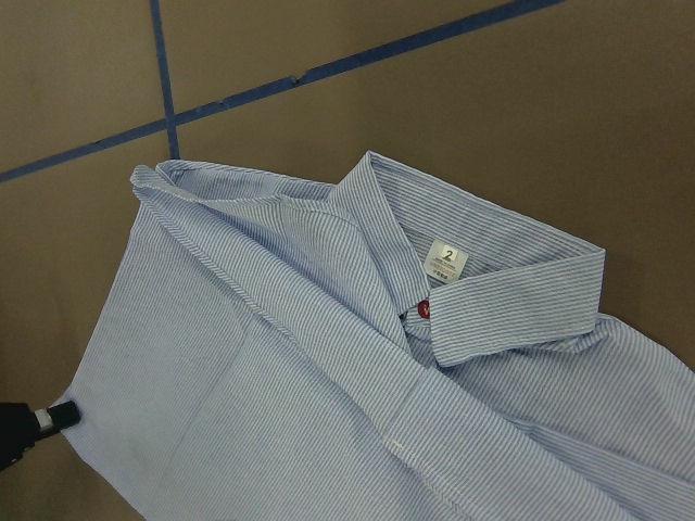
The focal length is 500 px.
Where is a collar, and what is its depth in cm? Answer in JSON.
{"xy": [529, 290], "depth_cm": 30.3}
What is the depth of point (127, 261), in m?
0.45
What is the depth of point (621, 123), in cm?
29.1
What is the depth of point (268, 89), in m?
0.39
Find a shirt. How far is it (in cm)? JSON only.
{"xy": [268, 375], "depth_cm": 39.2}
